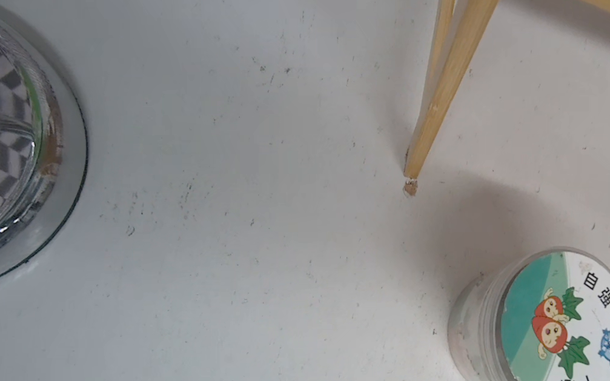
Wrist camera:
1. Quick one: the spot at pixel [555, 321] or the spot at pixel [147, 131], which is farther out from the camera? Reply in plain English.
Measured from the camera, the farther of the spot at pixel [147, 131] and the spot at pixel [555, 321] is the spot at pixel [147, 131].
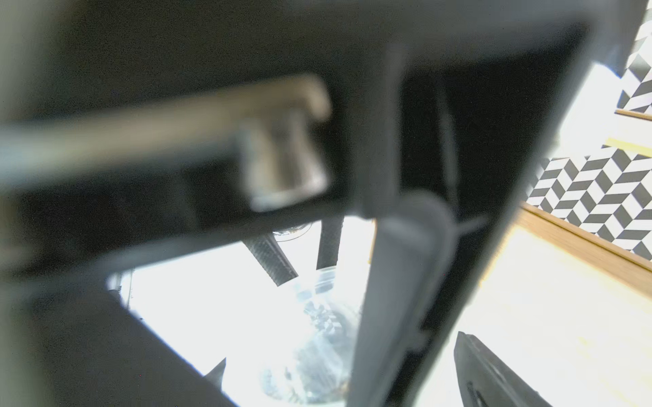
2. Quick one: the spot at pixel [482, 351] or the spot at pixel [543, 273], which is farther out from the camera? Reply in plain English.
Measured from the camera, the farther of the spot at pixel [543, 273] and the spot at pixel [482, 351] is the spot at pixel [543, 273].
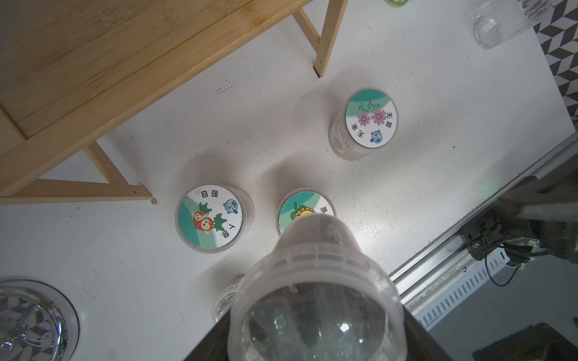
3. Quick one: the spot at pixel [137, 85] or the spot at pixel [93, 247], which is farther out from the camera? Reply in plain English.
Measured from the camera, the farther of the spot at pixel [93, 247] and the spot at pixel [137, 85] is the spot at pixel [93, 247].
